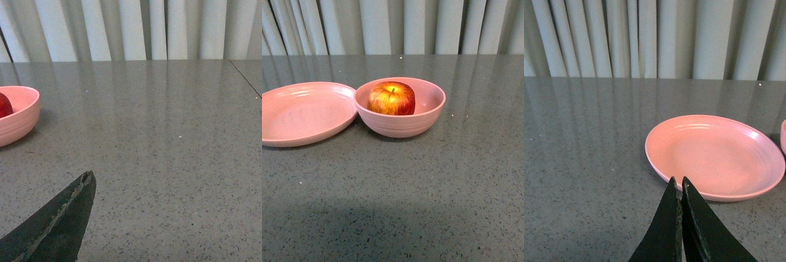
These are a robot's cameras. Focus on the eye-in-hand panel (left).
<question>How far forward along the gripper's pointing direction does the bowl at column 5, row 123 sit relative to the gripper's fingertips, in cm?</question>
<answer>17.9</answer>
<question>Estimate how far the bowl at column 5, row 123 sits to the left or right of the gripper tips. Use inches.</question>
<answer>8.3 to the left</answer>
